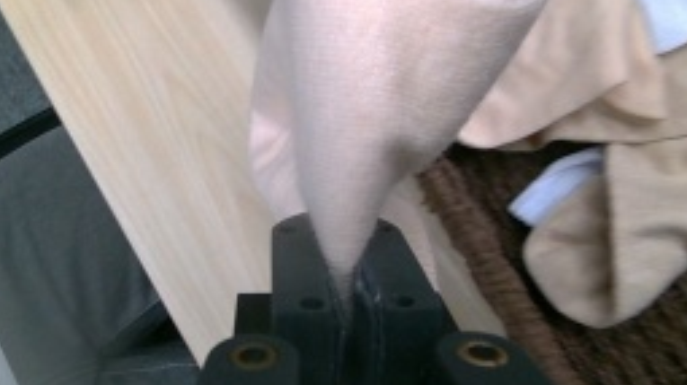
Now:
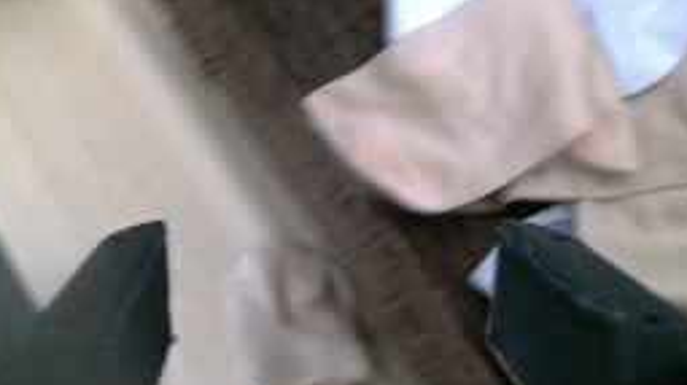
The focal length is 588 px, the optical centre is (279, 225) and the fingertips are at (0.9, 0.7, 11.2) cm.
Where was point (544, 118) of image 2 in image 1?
[585, 70]
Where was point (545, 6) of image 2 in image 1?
out of view
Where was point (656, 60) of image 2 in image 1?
out of view
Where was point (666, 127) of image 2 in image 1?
out of view
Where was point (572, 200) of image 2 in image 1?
[604, 143]
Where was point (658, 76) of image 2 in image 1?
out of view
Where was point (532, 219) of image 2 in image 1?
[565, 160]
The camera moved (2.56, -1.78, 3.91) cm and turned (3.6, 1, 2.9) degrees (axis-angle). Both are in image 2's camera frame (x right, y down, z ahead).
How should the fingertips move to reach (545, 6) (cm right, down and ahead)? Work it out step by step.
Match in image 1: out of view, so can't triangulate
Estimated depth ≈ 22.4 cm
Right of the camera = (x - centre x) * depth / focal length = (545 - 279) * 22.4 / 588 = 10.1 cm
Down from the camera = (y - centre y) * depth / focal length = (6 - 225) * 22.4 / 588 = -8.3 cm
From the fingertips = (right, down, depth) - fingertips = (10.1, -8.3, 22.4) - (0.9, 0.7, 11.2) = (9.2, -9.0, 11.2) cm
Between the fingers? no
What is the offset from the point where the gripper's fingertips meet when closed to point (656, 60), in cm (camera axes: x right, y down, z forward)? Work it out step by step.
Match in image 1: out of view, so can't triangulate
Estimated depth ≈ 22.2 cm
Right of the camera ≈ 14.4 cm
Down from the camera ≈ -6.3 cm
From the fingertips = (right, down, depth) - fingertips = (14.4, -6.3, 22.2) - (0.9, 0.7, 11.2) = (13.5, -7.0, 11.0) cm
Between the fingers? no
